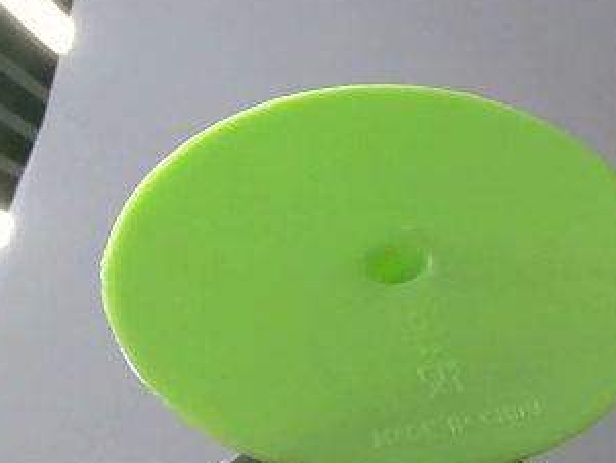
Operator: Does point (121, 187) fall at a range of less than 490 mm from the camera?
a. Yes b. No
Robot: b.
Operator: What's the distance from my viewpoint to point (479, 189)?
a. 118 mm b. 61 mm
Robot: a.
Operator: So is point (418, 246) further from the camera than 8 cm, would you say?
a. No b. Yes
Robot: b.
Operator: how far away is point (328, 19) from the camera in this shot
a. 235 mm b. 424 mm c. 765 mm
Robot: c.
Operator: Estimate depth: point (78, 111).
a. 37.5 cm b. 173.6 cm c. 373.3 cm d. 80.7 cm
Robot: d.
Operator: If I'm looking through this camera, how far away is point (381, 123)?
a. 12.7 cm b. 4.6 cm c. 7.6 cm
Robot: a.
